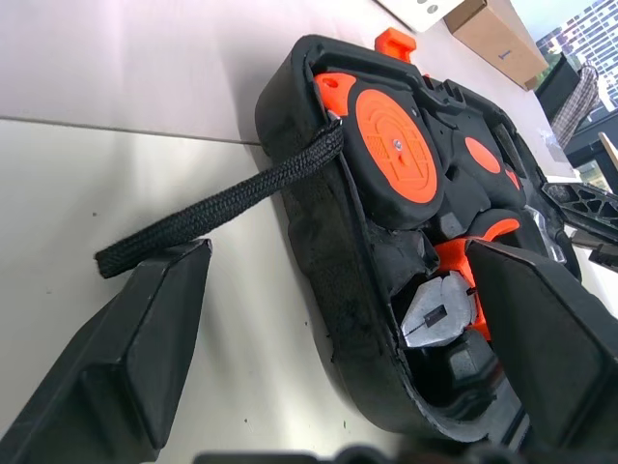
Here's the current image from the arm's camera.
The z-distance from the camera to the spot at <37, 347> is 3.1 in.
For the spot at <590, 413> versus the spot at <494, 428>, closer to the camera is the spot at <590, 413>.
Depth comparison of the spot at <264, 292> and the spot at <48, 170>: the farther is the spot at <264, 292>.
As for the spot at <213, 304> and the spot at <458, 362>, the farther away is the spot at <458, 362>.
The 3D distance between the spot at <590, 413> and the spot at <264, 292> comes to 3.3 in.
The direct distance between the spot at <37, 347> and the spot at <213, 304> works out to 1.7 in.
